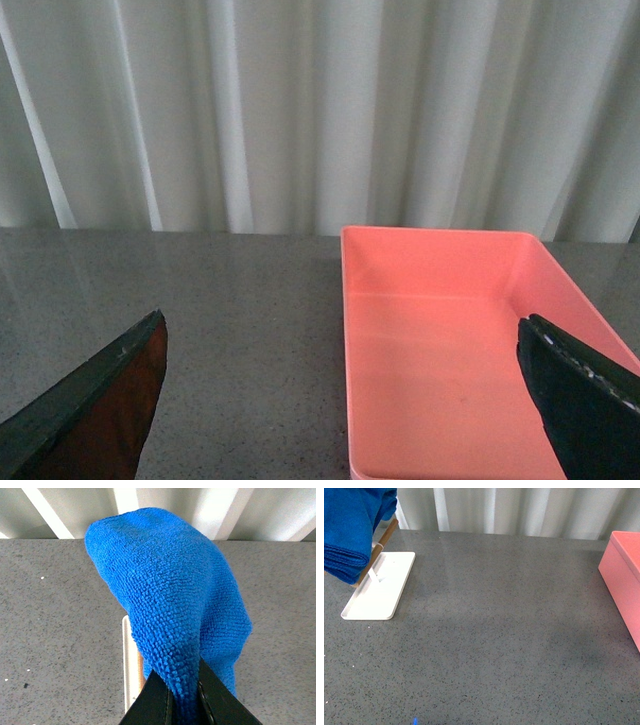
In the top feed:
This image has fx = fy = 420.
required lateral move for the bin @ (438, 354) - right
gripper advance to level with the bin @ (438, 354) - 27.8 cm
